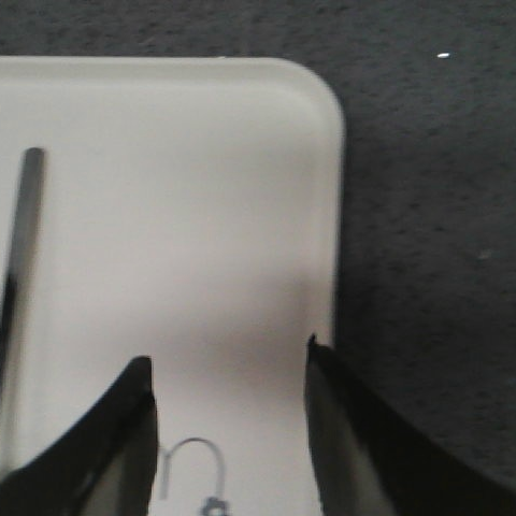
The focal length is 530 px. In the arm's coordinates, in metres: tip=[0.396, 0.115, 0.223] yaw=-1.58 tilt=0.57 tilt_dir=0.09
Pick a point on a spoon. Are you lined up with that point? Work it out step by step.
Spoon: pixel (32, 167)
Spot straight below the gripper: (249, 374)
Gap right in the picture: about -0.092 m
Gap up in the picture: about 0.090 m
Picture right, in the arm's axes = (cos(yaw), sin(yaw)) = (cos(-1.58), sin(-1.58)) = (-0.009, -1.000)
Picture up, in the arm's axes = (-sin(yaw), cos(yaw)) = (1.000, -0.009)
Move = gap right * picture right + gap up * picture up = -0.092 * (-0.009, -1.000) + 0.090 * (1.000, -0.009) = (0.091, 0.091) m
Target = tip + move = (0.396, 0.115) + (0.091, 0.091) = (0.487, 0.206) m
Length of the move = sqrt(0.091^2 + 0.091^2) = 0.129 m
Lined up (within 0.02 m)? 0.129 >= 0.02, so no
